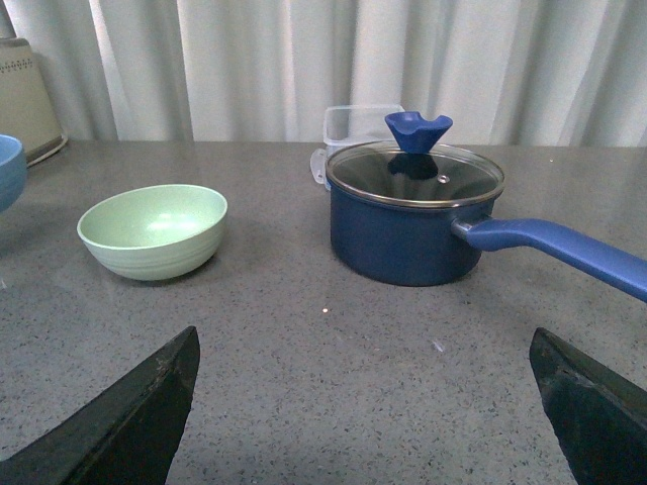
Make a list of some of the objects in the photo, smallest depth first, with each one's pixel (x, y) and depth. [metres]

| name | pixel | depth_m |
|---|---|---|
| dark blue pot | [401, 246] | 0.352 |
| blue cup | [13, 170] | 0.382 |
| light green bowl | [163, 231] | 0.443 |
| beige container | [26, 112] | 0.662 |
| white curtain | [505, 72] | 0.700 |
| clear plastic container | [344, 125] | 0.749 |

